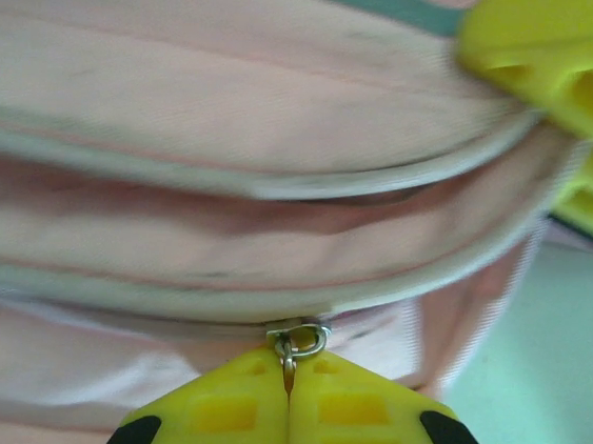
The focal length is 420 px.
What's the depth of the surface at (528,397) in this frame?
250 millimeters.

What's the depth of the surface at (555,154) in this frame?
84 millimeters.

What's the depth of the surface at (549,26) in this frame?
72 millimeters.

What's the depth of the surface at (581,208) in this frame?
96 millimeters.

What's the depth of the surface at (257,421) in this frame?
63 millimeters.

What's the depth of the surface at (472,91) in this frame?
90 millimeters.

